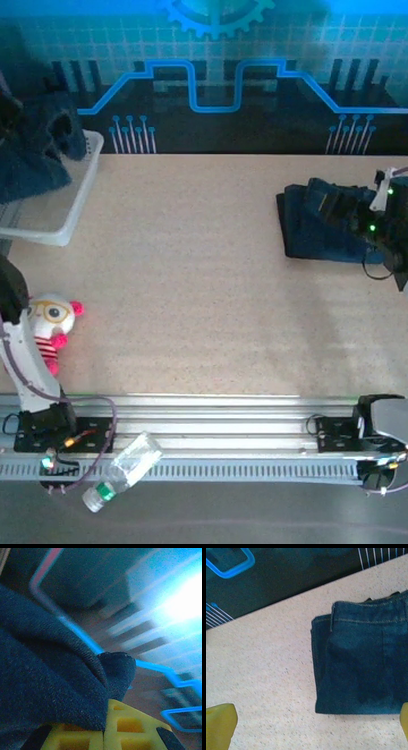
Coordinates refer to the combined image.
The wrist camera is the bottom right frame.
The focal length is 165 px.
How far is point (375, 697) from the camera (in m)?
0.256
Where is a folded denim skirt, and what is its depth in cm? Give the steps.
Location: (382, 661)
Endpoints: (378, 599), (385, 713)
Span in pixels = sqrt((385 - 378)^2 + (713 - 599)^2) = 114 px
Physical span: about 20.6 cm
Depth = focal length * physical span / span in pixels = 165 * 20.6 / 114 = 29.8 cm
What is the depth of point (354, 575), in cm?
47.7
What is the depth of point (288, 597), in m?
0.560
